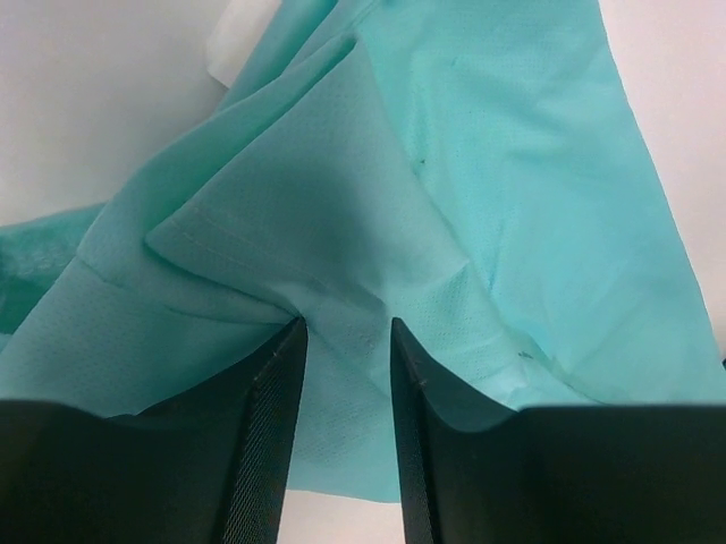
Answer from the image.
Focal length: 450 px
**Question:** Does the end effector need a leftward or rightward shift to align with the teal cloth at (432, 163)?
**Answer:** My answer: right.

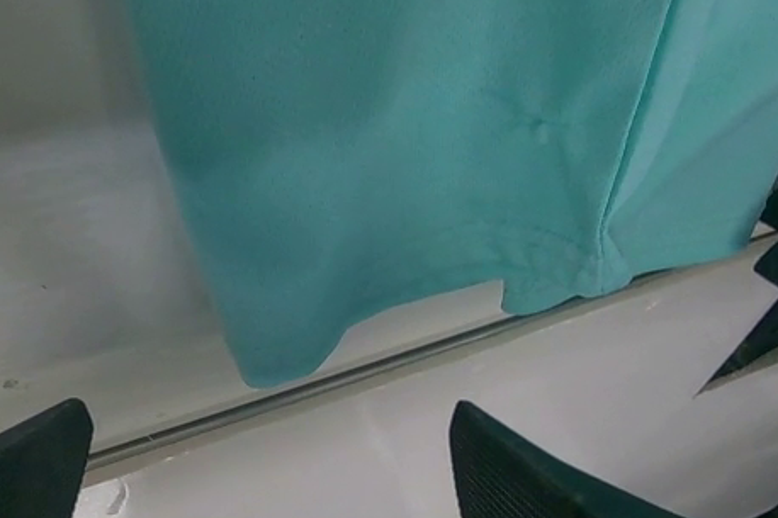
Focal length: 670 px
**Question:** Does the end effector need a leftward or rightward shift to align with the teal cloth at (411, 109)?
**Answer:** My answer: right.

